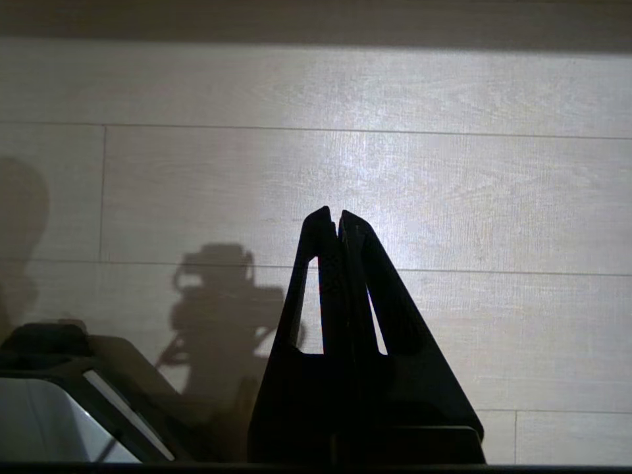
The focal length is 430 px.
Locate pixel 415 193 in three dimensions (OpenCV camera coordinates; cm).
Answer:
(14.0, -6.2, 60.6)

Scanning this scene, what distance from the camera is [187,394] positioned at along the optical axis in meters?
0.587

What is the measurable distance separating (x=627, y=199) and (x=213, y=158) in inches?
23.35

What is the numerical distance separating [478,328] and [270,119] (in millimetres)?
416

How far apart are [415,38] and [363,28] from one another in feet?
0.245

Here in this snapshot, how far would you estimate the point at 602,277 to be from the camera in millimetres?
614

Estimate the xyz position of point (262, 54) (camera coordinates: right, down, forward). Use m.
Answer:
(-0.077, -0.260, 0.602)

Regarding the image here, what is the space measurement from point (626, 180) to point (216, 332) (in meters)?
0.621

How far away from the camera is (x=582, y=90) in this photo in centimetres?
61.7

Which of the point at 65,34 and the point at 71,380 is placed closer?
the point at 71,380

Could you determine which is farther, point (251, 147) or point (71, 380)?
point (251, 147)

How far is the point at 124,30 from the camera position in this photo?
595 mm

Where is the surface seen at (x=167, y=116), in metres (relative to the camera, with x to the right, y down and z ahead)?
(-0.210, -0.170, 0.595)

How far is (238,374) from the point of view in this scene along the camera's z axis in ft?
1.938

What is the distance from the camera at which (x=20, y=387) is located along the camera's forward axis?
0.339 metres

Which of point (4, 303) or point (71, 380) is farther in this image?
point (4, 303)

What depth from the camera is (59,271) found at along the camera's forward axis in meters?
0.585

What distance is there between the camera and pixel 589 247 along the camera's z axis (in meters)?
0.614

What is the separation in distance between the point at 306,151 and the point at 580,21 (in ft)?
1.438

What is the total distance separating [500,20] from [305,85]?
0.296m

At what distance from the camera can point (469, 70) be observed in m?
0.612
